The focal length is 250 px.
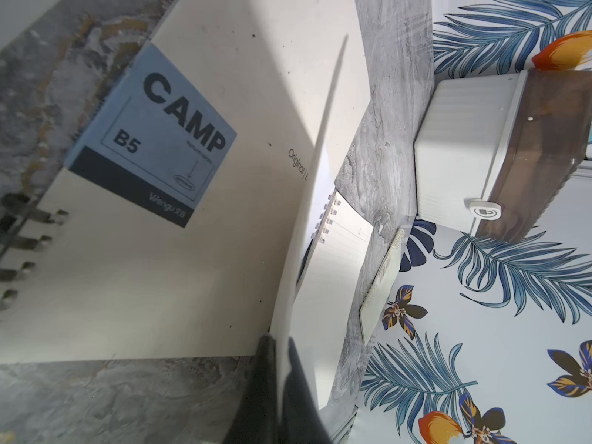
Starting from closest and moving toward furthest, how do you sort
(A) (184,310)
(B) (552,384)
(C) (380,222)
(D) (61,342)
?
(D) (61,342)
(A) (184,310)
(C) (380,222)
(B) (552,384)

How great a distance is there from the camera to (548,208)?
65.4cm

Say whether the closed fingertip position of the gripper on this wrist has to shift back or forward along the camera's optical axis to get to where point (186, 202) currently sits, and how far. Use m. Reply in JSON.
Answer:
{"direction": "forward", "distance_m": 0.029}

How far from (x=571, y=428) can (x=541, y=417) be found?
4.1 centimetres

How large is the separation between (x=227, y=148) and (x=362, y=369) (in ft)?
2.113

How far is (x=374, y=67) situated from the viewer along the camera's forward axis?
0.891 feet

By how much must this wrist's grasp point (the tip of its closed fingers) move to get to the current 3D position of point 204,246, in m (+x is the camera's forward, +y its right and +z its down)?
(0.046, -0.047, -0.033)

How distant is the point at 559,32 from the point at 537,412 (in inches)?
26.54

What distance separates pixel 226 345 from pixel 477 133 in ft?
1.620

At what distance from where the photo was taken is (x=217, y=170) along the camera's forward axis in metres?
0.135

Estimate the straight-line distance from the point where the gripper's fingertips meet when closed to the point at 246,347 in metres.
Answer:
0.126

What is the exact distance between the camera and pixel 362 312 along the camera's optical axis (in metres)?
0.477

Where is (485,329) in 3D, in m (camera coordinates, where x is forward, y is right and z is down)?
(0.646, 0.455, 0.242)

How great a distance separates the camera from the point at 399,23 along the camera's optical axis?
29.6cm

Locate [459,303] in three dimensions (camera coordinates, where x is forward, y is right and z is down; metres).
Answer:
(0.683, 0.420, 0.194)

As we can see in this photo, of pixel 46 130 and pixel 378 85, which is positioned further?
pixel 378 85

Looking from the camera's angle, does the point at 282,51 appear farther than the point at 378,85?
No

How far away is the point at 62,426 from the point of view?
0.109 m

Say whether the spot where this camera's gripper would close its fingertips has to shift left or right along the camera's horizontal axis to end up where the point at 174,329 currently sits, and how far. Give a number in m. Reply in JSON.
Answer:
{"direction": "left", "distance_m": 0.065}

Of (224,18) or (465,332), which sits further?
(465,332)

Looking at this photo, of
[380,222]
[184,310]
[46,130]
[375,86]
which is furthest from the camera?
[380,222]

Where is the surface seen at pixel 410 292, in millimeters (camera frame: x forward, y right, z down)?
(741, 323, 186)

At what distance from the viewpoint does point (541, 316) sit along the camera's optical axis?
0.608 metres

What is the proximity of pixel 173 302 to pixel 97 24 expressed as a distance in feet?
0.399

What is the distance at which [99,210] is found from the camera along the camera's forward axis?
96 mm

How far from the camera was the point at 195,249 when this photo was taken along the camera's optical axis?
139 mm

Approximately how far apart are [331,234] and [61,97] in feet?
0.813
